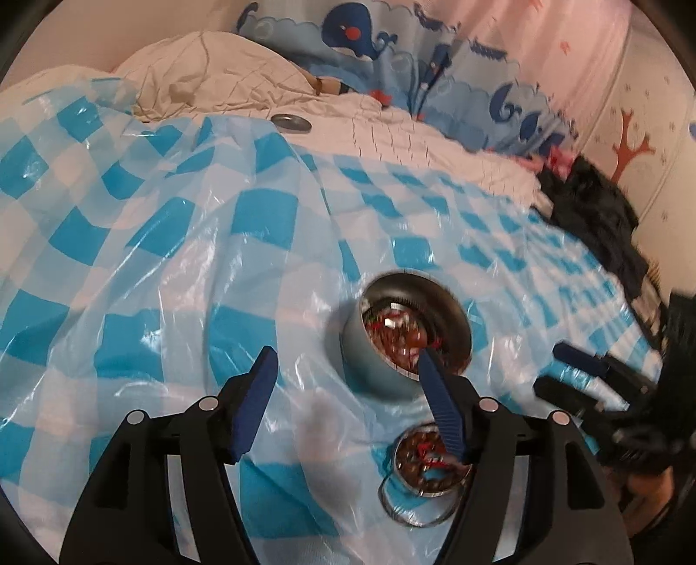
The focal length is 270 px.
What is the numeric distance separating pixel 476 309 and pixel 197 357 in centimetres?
26.3

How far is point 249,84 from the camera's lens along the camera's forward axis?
578 mm

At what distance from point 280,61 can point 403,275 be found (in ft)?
3.05

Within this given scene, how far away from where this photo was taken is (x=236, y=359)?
161 millimetres

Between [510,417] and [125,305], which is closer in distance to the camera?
[510,417]

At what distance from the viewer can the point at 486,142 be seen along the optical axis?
0.91 m

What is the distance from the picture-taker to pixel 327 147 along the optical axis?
51.6 centimetres

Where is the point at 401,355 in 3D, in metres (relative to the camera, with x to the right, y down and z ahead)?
(0.044, 0.056, 0.201)

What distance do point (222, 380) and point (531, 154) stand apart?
1580 millimetres

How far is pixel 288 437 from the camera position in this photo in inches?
5.71

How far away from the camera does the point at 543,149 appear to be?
104.4cm

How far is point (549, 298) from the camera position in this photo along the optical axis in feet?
1.14

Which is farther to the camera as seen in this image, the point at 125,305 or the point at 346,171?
the point at 346,171

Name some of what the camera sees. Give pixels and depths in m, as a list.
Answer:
- shallow lid [428, 487]: 0.140 m
- flat metal lid [290, 123]: 0.545 m
- round silver tin [370, 369]: 0.180 m

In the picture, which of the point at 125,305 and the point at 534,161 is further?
the point at 534,161

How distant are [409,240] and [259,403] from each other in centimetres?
27.2

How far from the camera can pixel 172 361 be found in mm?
149

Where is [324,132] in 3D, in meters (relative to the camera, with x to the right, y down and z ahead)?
(-0.051, -0.367, 0.579)
